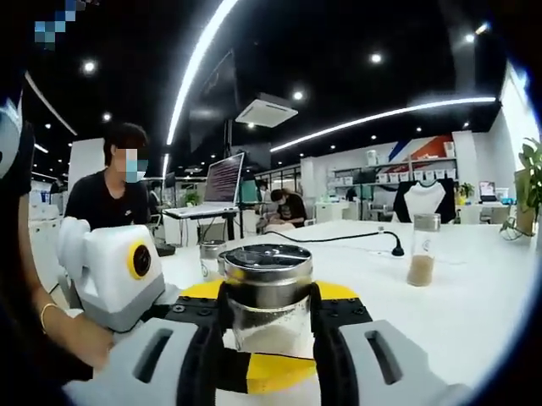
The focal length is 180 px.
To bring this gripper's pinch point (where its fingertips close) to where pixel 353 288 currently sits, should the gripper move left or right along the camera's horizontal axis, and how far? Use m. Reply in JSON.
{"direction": "right", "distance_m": 0.132}

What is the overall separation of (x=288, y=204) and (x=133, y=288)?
2.484 metres

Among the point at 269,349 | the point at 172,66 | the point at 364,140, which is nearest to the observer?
the point at 269,349

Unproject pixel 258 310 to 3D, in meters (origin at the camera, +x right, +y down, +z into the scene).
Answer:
(-0.006, 0.060, 0.086)

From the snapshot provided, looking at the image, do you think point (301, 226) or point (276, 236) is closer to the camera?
point (276, 236)

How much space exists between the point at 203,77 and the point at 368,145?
4882mm

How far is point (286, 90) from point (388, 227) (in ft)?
10.036

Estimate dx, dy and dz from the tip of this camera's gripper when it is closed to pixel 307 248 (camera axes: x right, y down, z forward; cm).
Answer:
(10.7, 8.5, 40.0)

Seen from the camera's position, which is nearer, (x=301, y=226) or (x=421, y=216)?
(x=421, y=216)

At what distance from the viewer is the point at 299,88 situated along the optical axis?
9.069 feet

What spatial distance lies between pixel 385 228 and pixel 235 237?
5.655 ft

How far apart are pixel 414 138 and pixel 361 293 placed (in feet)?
18.364

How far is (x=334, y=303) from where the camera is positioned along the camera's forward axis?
7.4cm

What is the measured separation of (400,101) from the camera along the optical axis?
8.507 ft

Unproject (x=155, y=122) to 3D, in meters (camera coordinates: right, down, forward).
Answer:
(-2.677, -1.895, 3.262)

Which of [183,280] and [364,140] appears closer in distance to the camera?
[183,280]

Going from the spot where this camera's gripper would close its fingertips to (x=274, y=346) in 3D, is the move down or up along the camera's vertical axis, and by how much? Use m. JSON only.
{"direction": "down", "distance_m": 0.035}

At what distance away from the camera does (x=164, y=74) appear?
73.96 inches

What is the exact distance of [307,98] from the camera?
3095 millimetres

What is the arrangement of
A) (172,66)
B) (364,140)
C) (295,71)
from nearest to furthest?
(172,66) → (295,71) → (364,140)

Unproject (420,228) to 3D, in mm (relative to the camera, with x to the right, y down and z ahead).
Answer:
(244, 42, 210)

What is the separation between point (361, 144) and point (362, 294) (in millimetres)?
5761

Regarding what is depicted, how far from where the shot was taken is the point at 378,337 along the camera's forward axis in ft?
0.144

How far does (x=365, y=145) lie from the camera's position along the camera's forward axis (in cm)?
480.7

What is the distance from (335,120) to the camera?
396.6 centimetres

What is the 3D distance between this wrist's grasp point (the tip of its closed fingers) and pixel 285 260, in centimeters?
3.4

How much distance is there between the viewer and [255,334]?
87 millimetres
